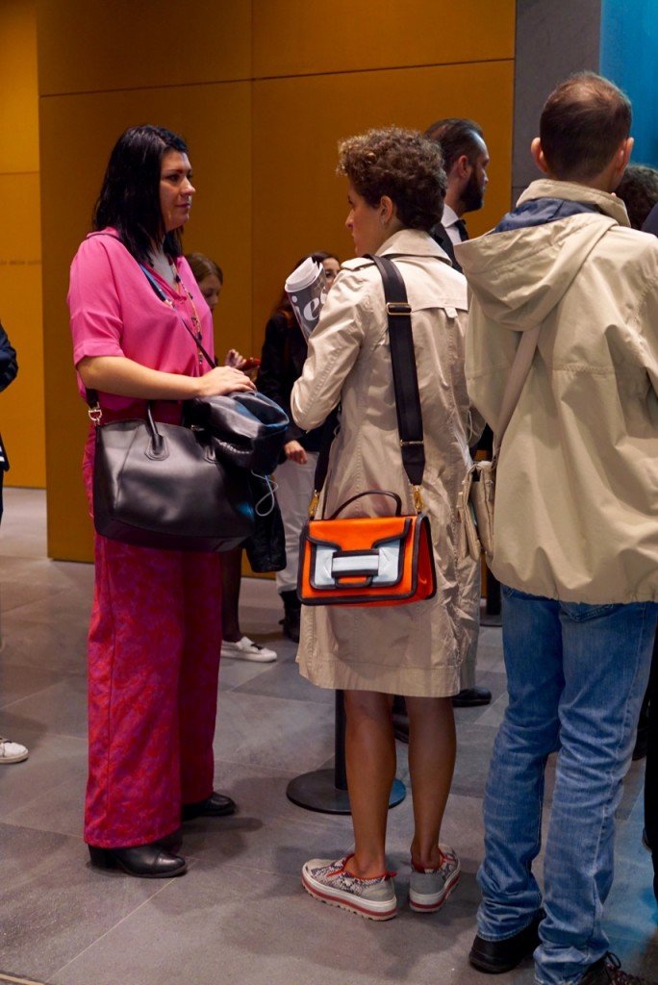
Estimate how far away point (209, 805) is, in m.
3.18
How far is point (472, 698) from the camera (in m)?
4.21
